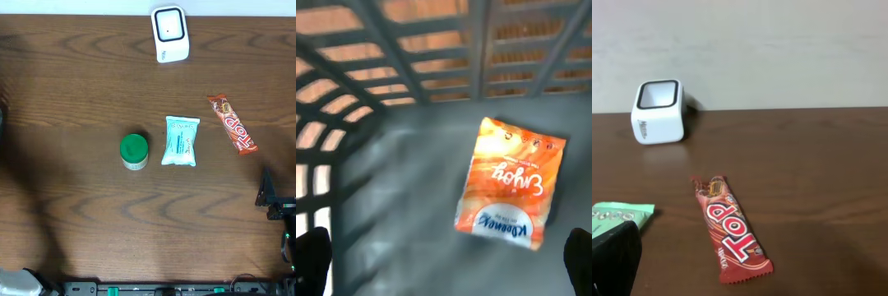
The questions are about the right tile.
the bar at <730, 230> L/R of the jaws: left
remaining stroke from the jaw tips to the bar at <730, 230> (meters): 0.154
